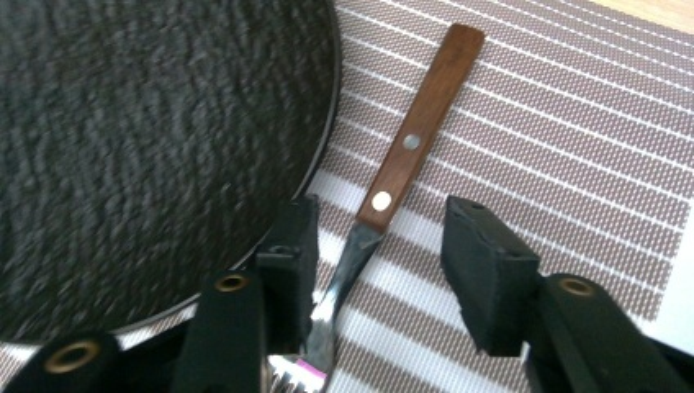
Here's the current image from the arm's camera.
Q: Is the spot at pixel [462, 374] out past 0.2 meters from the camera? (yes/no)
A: no
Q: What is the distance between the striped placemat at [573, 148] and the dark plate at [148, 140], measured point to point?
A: ~0.180 meters
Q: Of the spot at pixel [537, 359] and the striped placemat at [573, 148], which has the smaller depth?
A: the spot at pixel [537, 359]
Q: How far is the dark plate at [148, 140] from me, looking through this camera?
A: ~0.152 meters
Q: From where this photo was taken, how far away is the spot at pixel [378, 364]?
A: ~0.136 meters
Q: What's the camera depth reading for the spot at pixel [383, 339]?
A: ~0.137 meters
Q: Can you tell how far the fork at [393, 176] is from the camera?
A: ~0.140 meters
